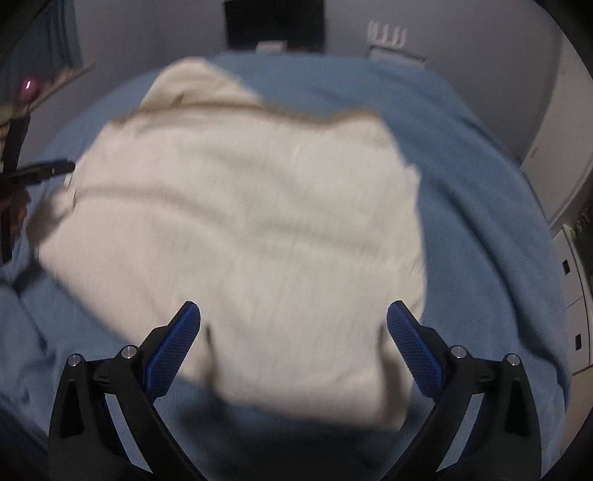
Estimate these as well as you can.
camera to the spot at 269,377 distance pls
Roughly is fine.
10 centimetres
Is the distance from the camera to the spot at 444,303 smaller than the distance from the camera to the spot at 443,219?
yes
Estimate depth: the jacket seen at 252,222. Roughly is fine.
17 centimetres
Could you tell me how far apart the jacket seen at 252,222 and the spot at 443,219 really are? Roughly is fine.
17 centimetres
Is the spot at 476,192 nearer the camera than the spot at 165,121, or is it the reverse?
the spot at 476,192
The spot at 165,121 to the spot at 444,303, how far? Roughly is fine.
36 centimetres
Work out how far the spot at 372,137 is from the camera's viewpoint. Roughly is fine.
22 centimetres
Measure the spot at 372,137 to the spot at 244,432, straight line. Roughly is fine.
28 centimetres
